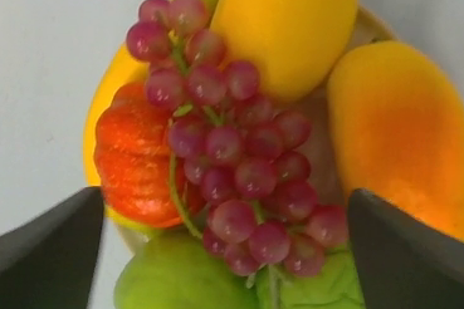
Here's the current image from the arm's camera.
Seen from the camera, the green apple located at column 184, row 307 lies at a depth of 24.2 cm.
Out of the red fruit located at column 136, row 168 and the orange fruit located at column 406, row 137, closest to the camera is the orange fruit.
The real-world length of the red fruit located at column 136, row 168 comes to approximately 7.3 cm.
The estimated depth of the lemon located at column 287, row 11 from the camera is 22.1 cm.
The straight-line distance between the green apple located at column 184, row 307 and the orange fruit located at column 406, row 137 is 13.3 cm.
